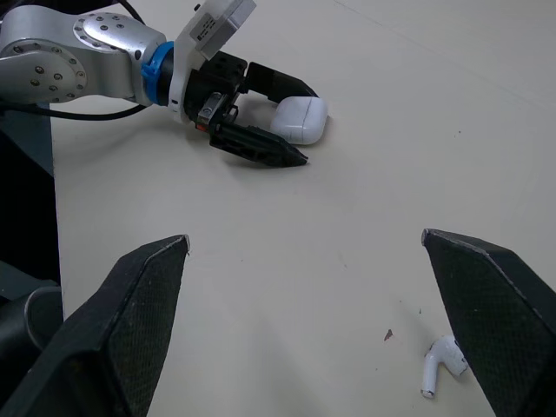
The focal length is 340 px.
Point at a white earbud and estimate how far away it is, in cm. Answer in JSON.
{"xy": [300, 119], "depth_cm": 27.7}
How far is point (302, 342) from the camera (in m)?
0.186
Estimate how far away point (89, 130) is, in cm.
33.6
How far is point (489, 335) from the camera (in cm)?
7.3
